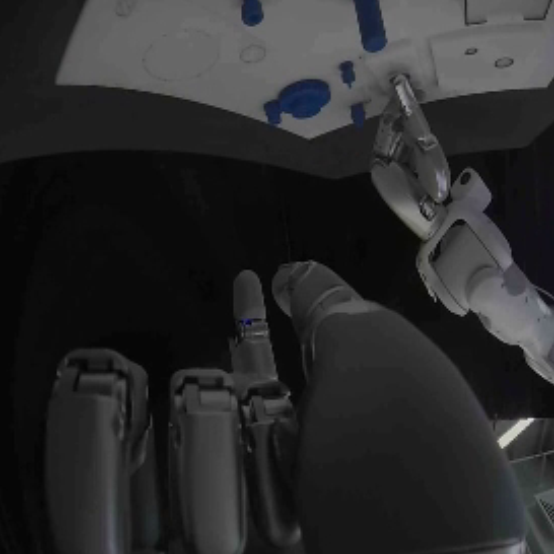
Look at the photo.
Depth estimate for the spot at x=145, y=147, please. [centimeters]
Around 35.2 cm.

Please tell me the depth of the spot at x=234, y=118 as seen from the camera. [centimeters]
35.1 cm.

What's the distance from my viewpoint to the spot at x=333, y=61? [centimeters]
About 25.4 cm.

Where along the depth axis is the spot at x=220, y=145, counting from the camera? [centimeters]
Looks like 43.0 cm.

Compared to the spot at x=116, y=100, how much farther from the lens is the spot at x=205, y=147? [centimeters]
Around 18.8 cm, I think.

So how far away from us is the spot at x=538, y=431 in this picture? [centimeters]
162.3 cm, roughly.

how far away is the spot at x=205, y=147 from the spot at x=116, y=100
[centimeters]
It comes to 19.5 cm.

